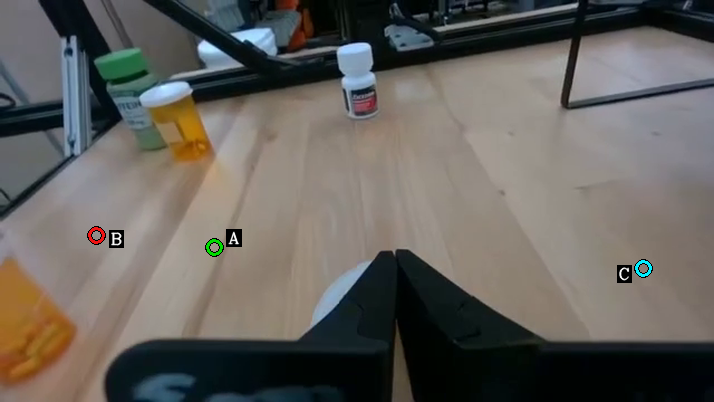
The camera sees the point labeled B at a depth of 25.8 centimeters.
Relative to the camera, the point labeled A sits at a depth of 22.6 centimeters.
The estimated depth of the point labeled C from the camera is 16.8 centimeters.
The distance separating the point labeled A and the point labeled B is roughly 10.4 centimeters.
